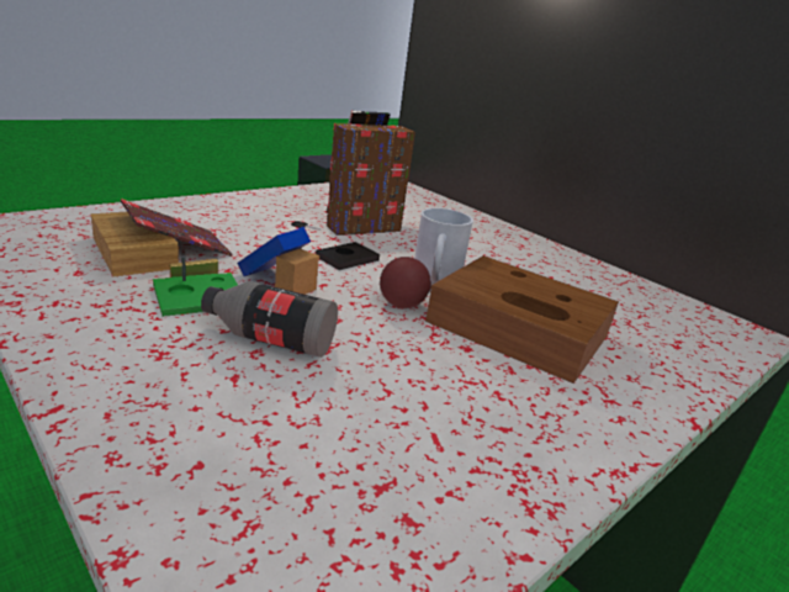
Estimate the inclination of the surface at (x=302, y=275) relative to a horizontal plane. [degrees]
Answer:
90
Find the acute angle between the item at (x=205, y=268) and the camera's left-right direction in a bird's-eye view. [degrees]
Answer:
33
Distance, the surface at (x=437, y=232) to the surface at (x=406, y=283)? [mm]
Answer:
108
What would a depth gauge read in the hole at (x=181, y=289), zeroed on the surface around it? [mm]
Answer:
6
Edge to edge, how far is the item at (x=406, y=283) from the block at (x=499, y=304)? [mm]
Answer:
11
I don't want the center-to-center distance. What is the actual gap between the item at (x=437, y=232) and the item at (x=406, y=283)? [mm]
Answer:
13
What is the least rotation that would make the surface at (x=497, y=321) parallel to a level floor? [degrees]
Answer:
90
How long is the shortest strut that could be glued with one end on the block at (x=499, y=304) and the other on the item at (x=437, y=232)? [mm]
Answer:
18
